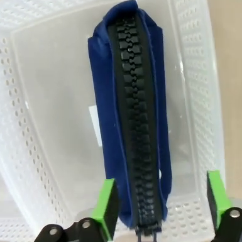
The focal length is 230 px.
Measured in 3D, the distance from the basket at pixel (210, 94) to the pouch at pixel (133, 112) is 7 centimeters.
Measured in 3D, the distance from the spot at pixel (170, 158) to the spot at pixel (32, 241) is 22 centimeters.
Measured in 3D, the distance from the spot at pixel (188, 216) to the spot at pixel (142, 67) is 20 centimeters.
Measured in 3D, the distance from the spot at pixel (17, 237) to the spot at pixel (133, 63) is 30 centimeters.
